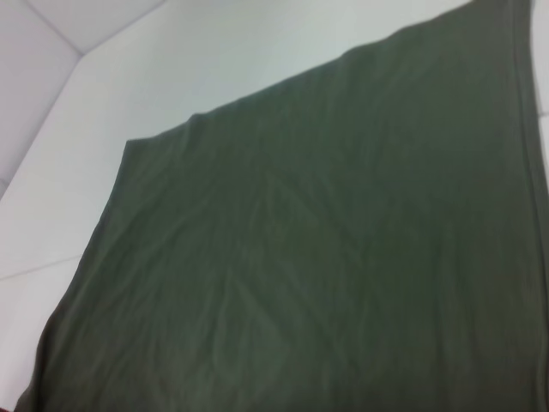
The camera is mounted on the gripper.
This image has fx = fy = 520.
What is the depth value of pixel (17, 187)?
~95.0 cm

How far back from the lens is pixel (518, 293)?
~29.5 cm

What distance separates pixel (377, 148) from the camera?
~43.2 cm

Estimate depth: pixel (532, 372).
~27.1 cm

